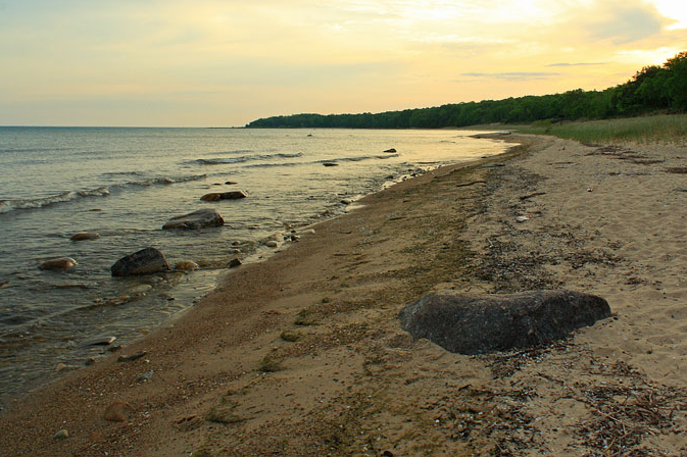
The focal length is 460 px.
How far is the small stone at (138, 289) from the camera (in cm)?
687.1
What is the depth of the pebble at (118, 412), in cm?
363.5
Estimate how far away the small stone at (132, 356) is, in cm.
471.5
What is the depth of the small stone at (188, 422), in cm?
331.4
